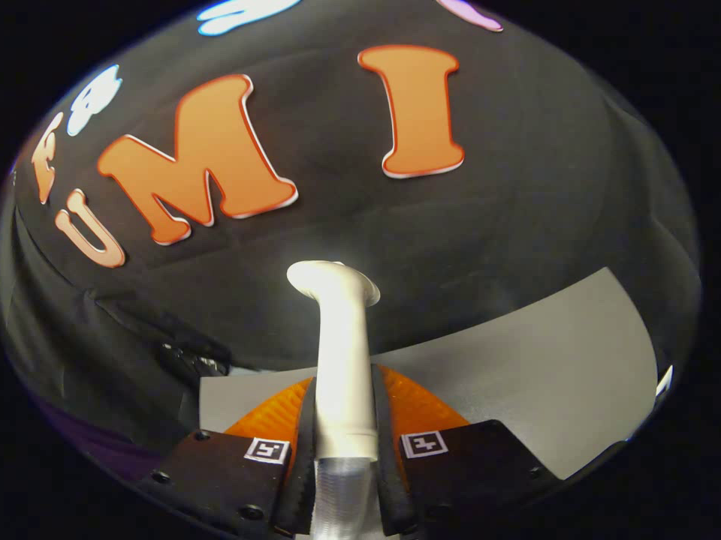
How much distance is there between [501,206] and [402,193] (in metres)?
0.254

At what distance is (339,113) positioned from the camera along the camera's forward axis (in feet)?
1.022

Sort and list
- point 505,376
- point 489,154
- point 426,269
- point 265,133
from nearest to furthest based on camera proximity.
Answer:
point 505,376 → point 265,133 → point 489,154 → point 426,269

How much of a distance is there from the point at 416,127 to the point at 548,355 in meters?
0.425

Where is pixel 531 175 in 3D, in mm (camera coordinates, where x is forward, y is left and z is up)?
(431, -402, 259)

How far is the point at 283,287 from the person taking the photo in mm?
587

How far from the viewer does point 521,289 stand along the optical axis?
28.87 inches

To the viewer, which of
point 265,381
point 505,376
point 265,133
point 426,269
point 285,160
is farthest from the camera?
point 426,269

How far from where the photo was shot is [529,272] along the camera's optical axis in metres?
0.670

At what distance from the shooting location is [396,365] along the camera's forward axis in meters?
0.207

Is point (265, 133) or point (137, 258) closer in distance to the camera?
point (265, 133)

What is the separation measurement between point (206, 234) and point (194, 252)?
72mm

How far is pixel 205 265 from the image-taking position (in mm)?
494

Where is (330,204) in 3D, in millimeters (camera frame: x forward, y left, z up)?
(444, 54, 142)

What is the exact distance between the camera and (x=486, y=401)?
0.545ft

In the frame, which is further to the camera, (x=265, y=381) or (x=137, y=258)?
(x=137, y=258)

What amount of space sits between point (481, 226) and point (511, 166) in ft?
0.605

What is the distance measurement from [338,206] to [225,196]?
0.212 m

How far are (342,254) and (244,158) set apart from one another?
308 mm

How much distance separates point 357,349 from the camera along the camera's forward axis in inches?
5.06

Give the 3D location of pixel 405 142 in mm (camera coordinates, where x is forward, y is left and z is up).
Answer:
(371, -82, 255)

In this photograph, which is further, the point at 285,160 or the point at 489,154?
the point at 489,154

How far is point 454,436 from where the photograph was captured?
6.0 cm
